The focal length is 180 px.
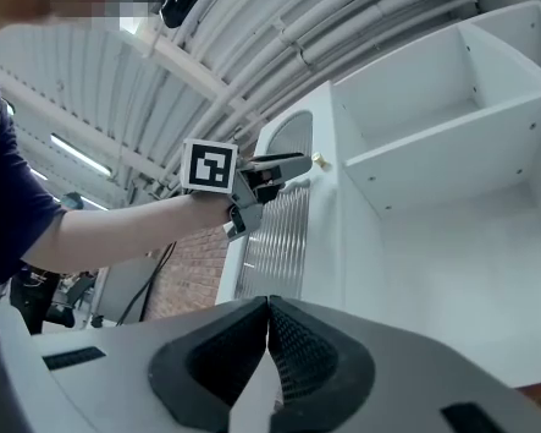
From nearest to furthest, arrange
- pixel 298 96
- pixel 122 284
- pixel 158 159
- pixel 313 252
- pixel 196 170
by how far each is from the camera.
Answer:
pixel 196 170, pixel 313 252, pixel 298 96, pixel 122 284, pixel 158 159

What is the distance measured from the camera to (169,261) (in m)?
1.898

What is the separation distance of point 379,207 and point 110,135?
346.3 cm

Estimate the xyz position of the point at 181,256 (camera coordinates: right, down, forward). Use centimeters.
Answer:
(-85.2, 38.9, 166.7)

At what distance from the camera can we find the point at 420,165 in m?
0.263

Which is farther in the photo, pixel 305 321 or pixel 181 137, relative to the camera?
pixel 181 137

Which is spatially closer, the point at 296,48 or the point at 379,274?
the point at 379,274

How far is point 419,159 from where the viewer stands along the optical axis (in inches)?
9.93

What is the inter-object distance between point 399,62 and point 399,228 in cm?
43.4

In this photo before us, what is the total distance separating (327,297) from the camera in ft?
0.726

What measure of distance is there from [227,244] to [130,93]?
2.034m

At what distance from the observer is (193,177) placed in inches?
8.91

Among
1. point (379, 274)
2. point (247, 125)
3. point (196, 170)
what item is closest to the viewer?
point (196, 170)

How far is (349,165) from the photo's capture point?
0.998 feet

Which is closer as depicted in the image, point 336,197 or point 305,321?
point 305,321

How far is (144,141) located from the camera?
87.89 inches

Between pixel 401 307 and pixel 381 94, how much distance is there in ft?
1.843

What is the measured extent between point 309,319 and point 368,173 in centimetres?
30.7

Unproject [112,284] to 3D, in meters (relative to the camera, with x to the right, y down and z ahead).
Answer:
(-1.761, 0.792, 1.663)

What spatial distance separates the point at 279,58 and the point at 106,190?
4.979 meters

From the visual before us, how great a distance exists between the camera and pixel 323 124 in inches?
14.71

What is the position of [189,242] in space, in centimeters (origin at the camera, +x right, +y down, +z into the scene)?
(-74.0, 24.8, 162.3)

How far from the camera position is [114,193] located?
148.91 inches
